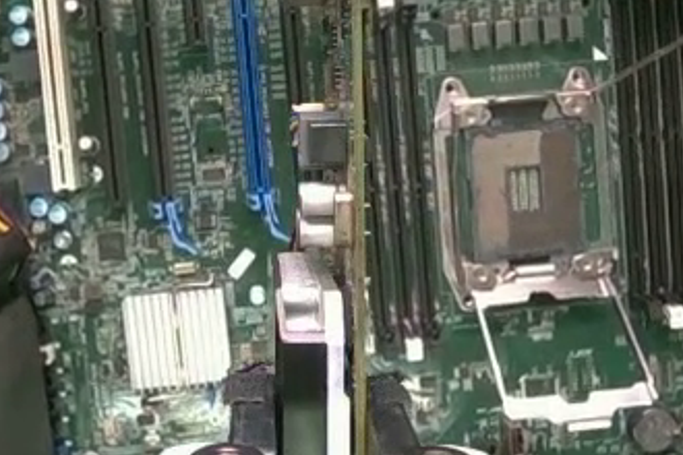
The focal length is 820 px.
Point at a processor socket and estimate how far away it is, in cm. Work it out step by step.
Position in the image: (522, 238)
Endpoints: (514, 96), (532, 294)
Apparent size = sqrt((532 - 514)**2 + (294 - 96)**2) = 199 px
Real size ~ 8.6 cm
Distance from the camera = focal length * real size / apparent size = 820 * 8.6 / 199 = 35.4 cm
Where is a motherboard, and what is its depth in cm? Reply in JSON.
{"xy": [158, 81], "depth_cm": 35.2}
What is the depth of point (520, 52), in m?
0.356
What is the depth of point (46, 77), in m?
0.339
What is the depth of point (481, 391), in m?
0.364
